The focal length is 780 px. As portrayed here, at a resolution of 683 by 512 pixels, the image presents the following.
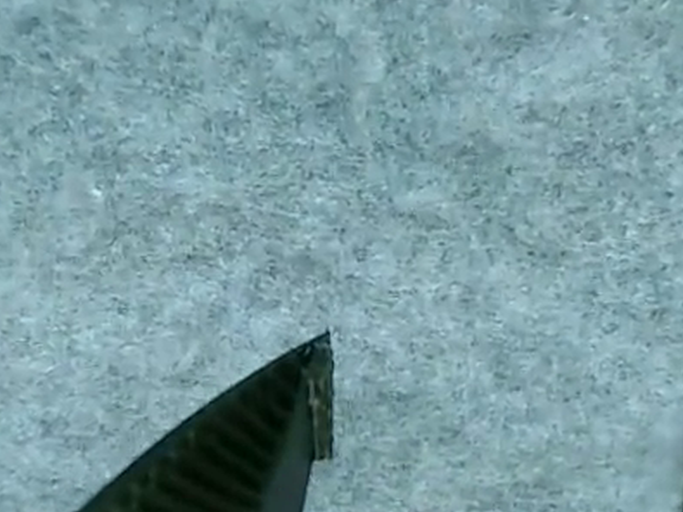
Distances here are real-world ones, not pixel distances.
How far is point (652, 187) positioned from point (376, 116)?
0.055 m

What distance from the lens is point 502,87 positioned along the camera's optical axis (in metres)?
0.142

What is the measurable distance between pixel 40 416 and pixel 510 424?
0.349 ft

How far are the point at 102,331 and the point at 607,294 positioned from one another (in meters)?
0.107

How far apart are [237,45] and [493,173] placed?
5.3 centimetres

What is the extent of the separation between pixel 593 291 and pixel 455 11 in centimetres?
6.4

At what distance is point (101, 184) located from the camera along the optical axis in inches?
6.09

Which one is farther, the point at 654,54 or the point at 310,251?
the point at 310,251

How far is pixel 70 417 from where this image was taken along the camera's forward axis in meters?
0.181

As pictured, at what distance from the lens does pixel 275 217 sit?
156 mm

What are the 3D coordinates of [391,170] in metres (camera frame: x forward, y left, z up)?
(0.150, -0.010, 0.017)

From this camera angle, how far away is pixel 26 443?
0.606ft

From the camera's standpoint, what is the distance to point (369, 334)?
0.167 metres

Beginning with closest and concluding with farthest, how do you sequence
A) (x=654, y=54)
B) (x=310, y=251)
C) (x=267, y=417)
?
(x=267, y=417)
(x=654, y=54)
(x=310, y=251)

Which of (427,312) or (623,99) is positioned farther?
(427,312)

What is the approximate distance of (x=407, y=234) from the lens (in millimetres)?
156

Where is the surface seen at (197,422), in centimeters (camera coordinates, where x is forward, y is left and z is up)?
(10.8, 2.0, -2.3)

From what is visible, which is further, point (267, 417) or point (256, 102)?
point (256, 102)

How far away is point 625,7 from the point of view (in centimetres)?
13.5

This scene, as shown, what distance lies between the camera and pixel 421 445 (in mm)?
179

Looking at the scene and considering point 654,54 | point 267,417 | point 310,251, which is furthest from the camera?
point 310,251

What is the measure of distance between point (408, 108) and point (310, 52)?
0.021m

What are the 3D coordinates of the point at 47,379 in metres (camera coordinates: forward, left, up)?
(0.176, 0.065, -0.027)
